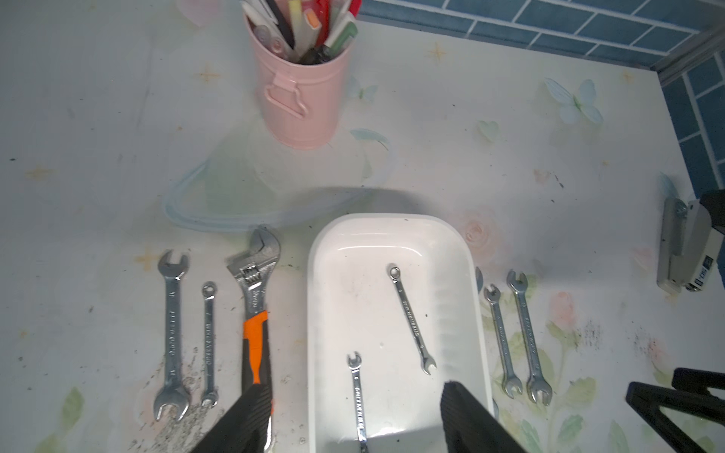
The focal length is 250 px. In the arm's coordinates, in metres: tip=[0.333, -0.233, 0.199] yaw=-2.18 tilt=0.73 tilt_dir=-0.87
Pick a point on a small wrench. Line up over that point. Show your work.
Small wrench: pixel (426, 361)
Where the gripper would land: (318, 330)
Error right in the picture ~ 0.123 m
Error up in the picture ~ -0.033 m
Picture right, in the arm's axes = (cos(yaw), sin(yaw)) = (cos(-2.18), sin(-2.18)) = (-0.572, -0.820)
Picture up, in the arm's axes = (-sin(yaw), cos(yaw)) = (0.820, -0.572)
Move = error right * picture right + error up * picture up = 0.123 * (-0.572, -0.820) + (-0.033) * (0.820, -0.572) = (-0.097, -0.082) m
Target = tip + move = (0.333, -0.233) + (-0.097, -0.082) = (0.236, -0.315) m
Distance to move = sqrt((-0.097)**2 + (-0.082)**2) = 0.127 m
Lined up before the move (within 0.02 m)? 0.127 >= 0.02, so no
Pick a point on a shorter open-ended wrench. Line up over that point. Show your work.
Shorter open-ended wrench: pixel (210, 398)
Where the gripper would land: (318, 330)
Error right in the picture ~ -0.101 m
Error up in the picture ~ -0.056 m
Picture right, in the arm's axes = (cos(yaw), sin(yaw)) = (cos(-2.18), sin(-2.18)) = (-0.572, -0.820)
Picture up, in the arm's axes = (-sin(yaw), cos(yaw)) = (0.820, -0.572)
Move = error right * picture right + error up * picture up = -0.101 * (-0.572, -0.820) + (-0.056) * (0.820, -0.572) = (0.012, 0.115) m
Target = tip + move = (0.333, -0.233) + (0.012, 0.115) = (0.345, -0.118) m
Distance to move = sqrt(0.012**2 + 0.115**2) = 0.116 m
Lined up before the move (within 0.02 m)? 0.116 >= 0.02, so no
